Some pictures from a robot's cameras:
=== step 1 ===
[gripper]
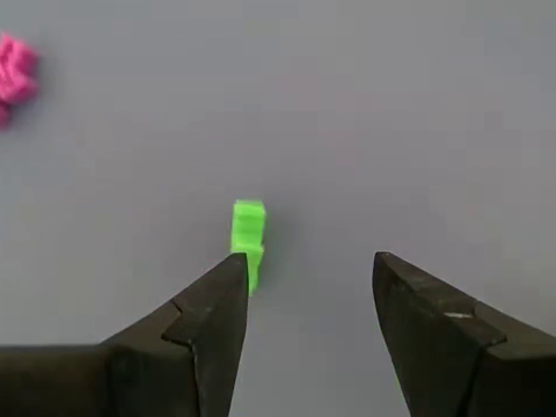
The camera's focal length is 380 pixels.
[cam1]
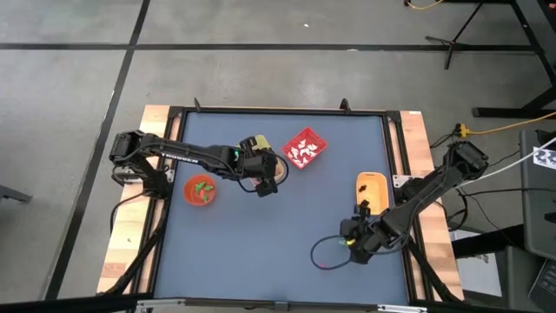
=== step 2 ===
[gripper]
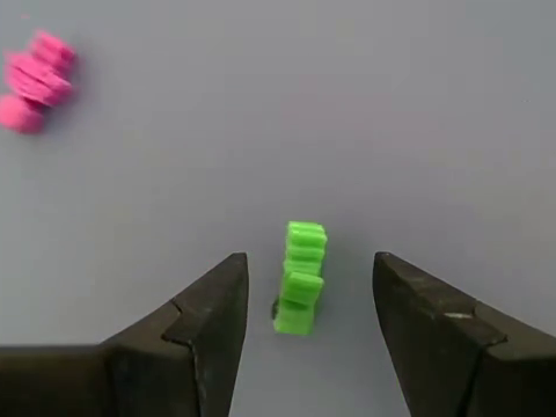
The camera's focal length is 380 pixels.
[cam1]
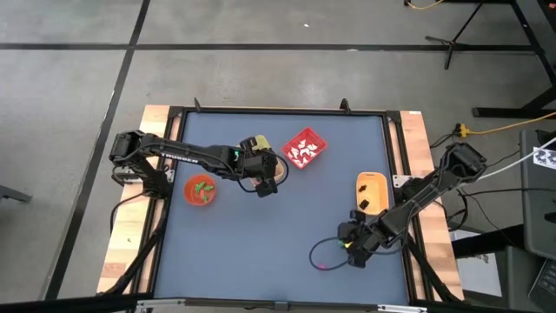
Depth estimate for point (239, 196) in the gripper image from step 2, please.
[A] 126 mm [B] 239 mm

[A] 126 mm

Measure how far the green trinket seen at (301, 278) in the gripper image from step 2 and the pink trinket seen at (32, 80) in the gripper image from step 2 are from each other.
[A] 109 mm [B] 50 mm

[A] 109 mm

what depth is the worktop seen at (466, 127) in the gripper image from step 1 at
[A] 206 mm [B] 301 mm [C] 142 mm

[C] 142 mm

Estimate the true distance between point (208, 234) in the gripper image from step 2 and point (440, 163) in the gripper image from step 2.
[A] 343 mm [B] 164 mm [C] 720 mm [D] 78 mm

[D] 78 mm

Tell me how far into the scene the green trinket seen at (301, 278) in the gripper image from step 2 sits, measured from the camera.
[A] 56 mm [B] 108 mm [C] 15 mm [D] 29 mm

[B] 108 mm

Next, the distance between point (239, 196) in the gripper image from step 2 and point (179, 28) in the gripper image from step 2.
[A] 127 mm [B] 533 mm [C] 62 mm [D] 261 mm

[C] 62 mm

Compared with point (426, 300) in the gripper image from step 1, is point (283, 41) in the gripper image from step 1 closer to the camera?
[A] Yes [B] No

[B] No

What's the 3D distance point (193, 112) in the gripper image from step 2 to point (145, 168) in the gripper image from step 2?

26 mm

